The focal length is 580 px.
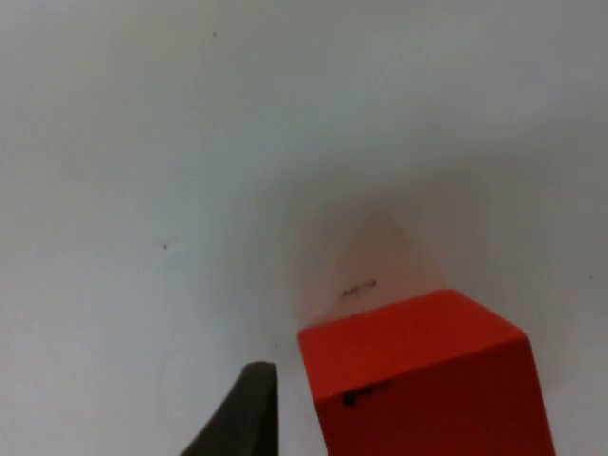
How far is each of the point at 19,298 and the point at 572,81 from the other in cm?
16.9

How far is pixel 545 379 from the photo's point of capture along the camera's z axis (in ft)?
0.60

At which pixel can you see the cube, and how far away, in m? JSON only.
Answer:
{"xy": [427, 381], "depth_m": 0.130}

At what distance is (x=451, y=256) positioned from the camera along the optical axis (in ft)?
0.57

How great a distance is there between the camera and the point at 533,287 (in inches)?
6.97

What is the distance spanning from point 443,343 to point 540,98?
0.266ft

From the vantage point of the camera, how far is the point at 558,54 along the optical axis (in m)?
0.17

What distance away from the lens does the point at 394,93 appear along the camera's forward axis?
16.5 centimetres

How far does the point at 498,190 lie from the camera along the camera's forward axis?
172 mm

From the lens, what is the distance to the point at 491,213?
17.2 centimetres

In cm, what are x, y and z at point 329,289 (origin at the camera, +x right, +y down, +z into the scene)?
(0.8, 1.3, 17.0)

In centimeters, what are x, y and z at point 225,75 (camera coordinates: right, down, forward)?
(-2.1, -4.6, 15.9)

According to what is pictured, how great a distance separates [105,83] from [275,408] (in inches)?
4.03

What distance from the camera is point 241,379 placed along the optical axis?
0.11 metres

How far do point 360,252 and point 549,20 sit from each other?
0.09 meters
